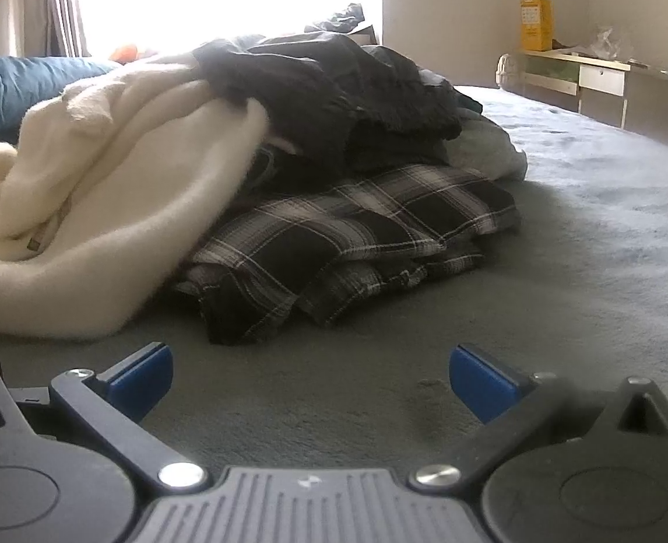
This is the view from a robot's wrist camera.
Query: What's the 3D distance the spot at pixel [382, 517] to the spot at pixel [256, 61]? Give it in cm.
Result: Approximately 28.9 cm.
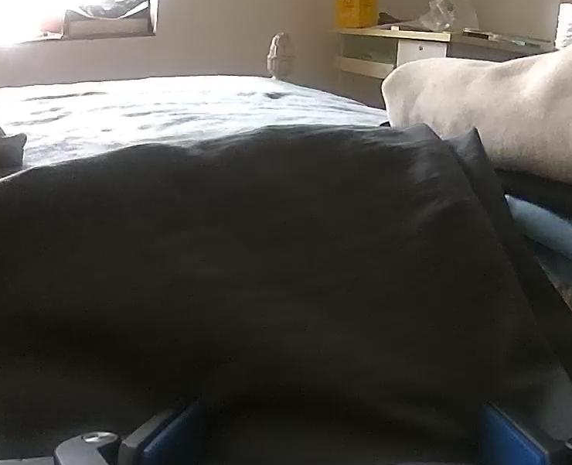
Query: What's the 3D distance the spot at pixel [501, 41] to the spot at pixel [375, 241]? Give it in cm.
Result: Approximately 172.3 cm.
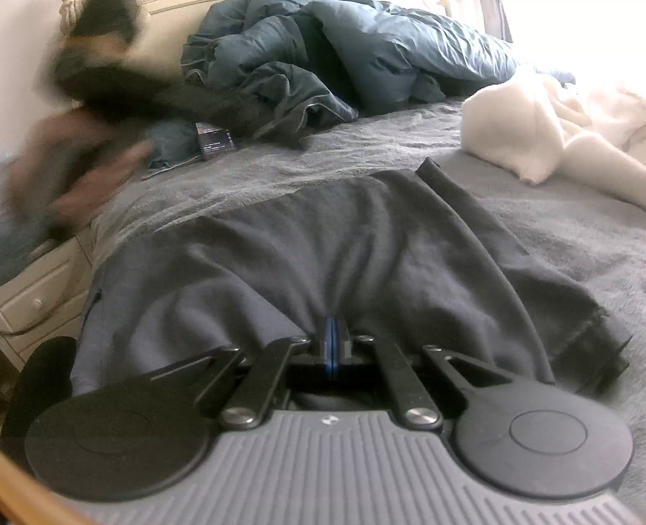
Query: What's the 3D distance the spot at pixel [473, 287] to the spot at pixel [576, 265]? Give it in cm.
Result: Approximately 8.1 cm.
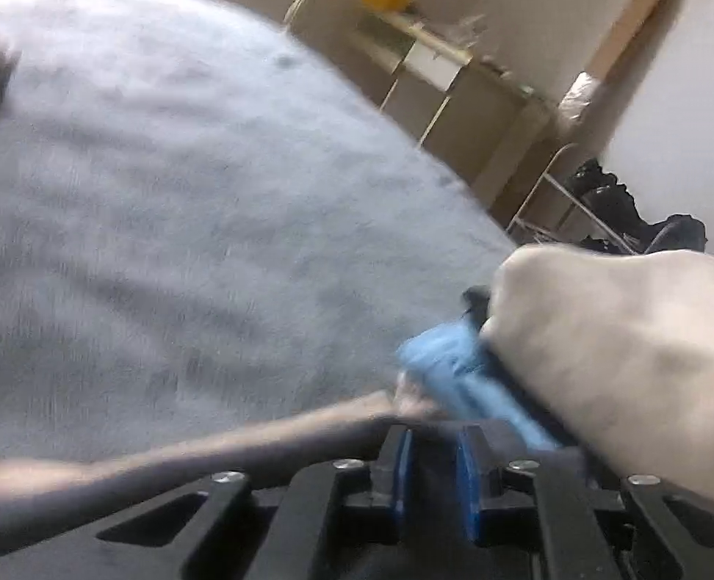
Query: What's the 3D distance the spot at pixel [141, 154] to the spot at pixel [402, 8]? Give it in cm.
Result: Approximately 182.9 cm.
